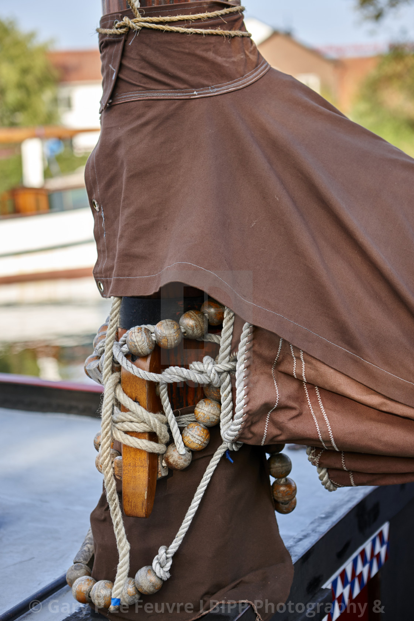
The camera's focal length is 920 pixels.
Q1. From this vantage point, how far off is the knotted rope located at (158,424)? Use m. Leave out the unit.
A1. 1.52

Q2. Is the white rope located at (105,454) more distant from the camera than 0.7m?
A2. yep

Q3. What distance is the varnished wood block located at (138,457) from the camera at? Use m. Leave out the unit.
A3. 1.53

Q4. Tell me how far into the scene the surface at (148,96) sits, measured from the camera. Use m. Leave out the unit.
A4. 1.54

